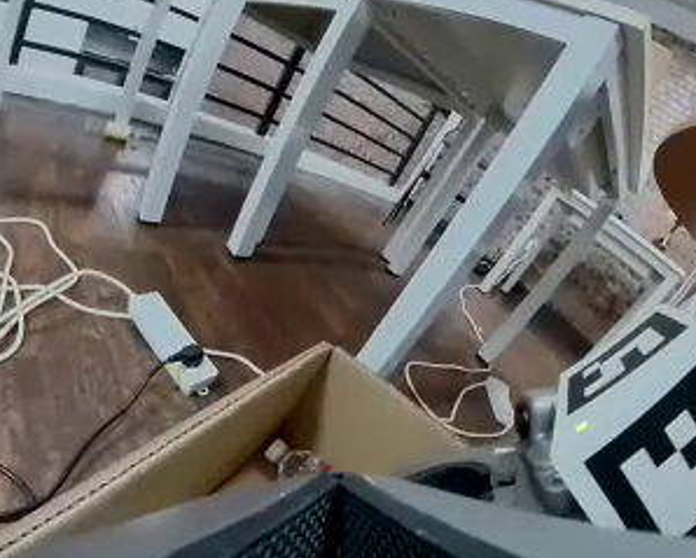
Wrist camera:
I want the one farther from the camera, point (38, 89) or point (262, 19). Point (262, 19).
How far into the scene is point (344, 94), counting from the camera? 219.9 centimeters.
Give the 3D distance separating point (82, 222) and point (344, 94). 197.9 centimeters.
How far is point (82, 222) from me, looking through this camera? 65.2 centimeters.
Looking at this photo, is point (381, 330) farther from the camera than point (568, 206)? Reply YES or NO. NO.
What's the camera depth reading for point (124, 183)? 89.1 centimeters.
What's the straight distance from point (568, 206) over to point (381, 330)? 164.9 centimeters.
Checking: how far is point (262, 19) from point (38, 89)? 106.3 centimeters.
